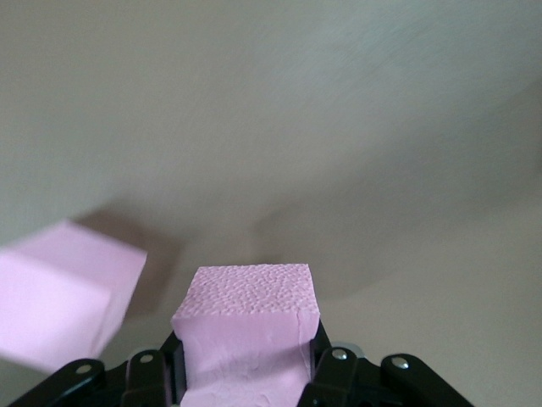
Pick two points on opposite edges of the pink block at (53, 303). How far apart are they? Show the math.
True size ≈ 8.8 cm
Edge pixels: (30, 365), (83, 228)
Size in the image = sqrt((83 - 30)^2 + (365 - 228)^2) = 147 px
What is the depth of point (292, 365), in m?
0.129
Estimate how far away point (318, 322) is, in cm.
12.9
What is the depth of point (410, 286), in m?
0.248
